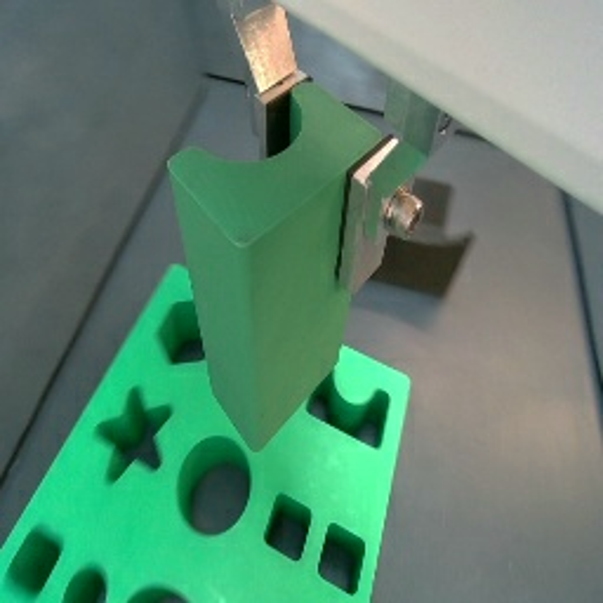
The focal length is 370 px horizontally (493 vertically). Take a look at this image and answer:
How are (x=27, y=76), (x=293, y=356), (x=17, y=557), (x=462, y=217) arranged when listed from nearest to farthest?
(x=293, y=356), (x=17, y=557), (x=27, y=76), (x=462, y=217)

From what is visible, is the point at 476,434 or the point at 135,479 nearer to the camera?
the point at 135,479

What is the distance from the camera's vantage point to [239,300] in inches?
4.47

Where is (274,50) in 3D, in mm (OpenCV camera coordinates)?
(-7, -68, 132)

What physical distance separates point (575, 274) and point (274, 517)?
408 millimetres

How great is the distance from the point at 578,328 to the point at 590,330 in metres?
0.01

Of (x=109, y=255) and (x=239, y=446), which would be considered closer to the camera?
(x=239, y=446)

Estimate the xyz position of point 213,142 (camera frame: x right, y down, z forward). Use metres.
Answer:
(-0.112, -0.168, 0.509)

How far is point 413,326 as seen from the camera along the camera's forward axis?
390 mm

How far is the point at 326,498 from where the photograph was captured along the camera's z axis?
0.858 ft

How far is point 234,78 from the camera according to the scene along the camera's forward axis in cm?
57.7

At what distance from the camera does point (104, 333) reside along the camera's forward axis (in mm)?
367

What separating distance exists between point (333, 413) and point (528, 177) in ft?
1.31

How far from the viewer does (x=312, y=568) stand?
241 mm

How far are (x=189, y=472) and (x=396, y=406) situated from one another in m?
0.17

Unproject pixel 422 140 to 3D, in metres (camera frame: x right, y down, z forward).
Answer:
(0.036, -0.034, 0.103)

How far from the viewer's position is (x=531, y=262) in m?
0.44

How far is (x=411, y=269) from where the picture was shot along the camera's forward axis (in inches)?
15.42

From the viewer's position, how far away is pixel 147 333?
1.029 ft

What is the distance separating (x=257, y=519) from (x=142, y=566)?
0.08 meters

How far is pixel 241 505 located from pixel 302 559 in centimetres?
7.2

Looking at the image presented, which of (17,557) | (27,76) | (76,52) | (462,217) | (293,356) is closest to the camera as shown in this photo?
(293,356)

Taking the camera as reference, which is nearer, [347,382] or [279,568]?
[279,568]
